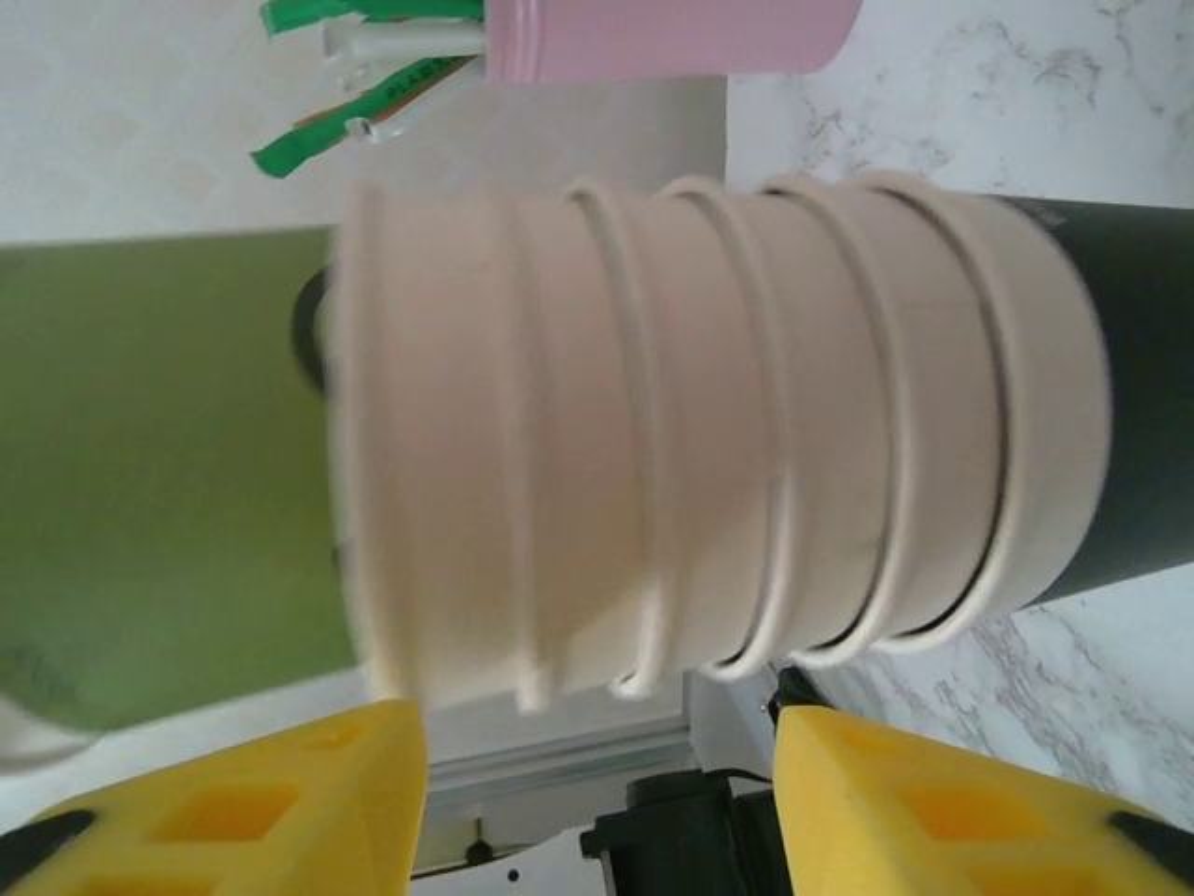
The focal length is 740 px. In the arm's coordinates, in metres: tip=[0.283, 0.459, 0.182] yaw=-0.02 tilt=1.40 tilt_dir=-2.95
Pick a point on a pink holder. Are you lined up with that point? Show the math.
Pink holder: at (541, 38)
Spot straight below the gripper: right of the image
Offset right in the image: about -0.283 m
Offset up in the image: about 0.044 m
Image right, in the arm's axes = (cos(yaw), sin(yaw)) = (cos(-0.02), sin(-0.02)) = (1.000, -0.020)
Image up, in the arm's axes = (-sin(yaw), cos(yaw)) = (0.020, 1.000)
Move = offset right * image right + offset up * image up = -0.283 * (1.000, -0.020) + 0.044 * (0.020, 1.000) = (-0.282, 0.050) m
Goal = tip + move = (0.283, 0.459) + (-0.282, 0.050) = (0.001, 0.509) m
Distance to move = sqrt((-0.282)^2 + 0.050^2) = 0.286 m
Lined up (within 0.02 m)? 0.286 >= 0.02, so no
